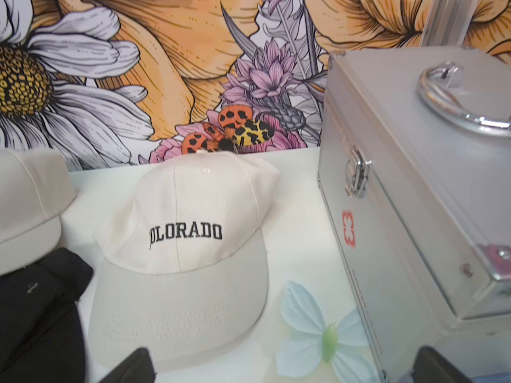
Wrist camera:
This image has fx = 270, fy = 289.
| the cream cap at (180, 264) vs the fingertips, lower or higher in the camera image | higher |
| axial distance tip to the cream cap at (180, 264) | 15.6 cm |
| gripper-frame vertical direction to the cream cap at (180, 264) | down |
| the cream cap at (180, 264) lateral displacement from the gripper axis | left 10.6 cm |
